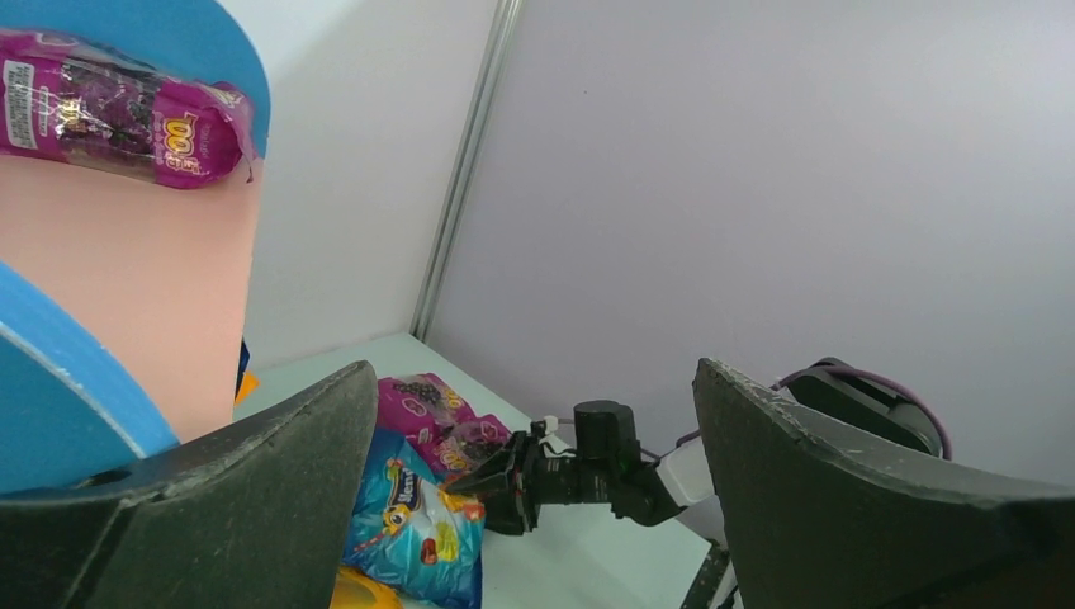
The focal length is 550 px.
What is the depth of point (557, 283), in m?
0.978
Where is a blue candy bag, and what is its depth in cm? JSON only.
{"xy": [416, 527], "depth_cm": 58.0}
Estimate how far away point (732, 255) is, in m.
0.813
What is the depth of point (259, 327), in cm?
83.2
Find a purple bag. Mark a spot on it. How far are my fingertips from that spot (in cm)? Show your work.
Where the fingertips would meet: pixel (534, 372), depth ≈ 14.9 cm
Purple bag: pixel (102, 114), depth ≈ 35.1 cm
Forward = object depth - fingertip depth = 35.1 - 14.9 = 20.2 cm
Right of the fingertips ≈ -28.3 cm
Down from the fingertips ≈ -14.3 cm
Distance = √(forward² + right² + down²) = √(20.2² + (-28.3)² + (-14.3)²) = 37.6 cm
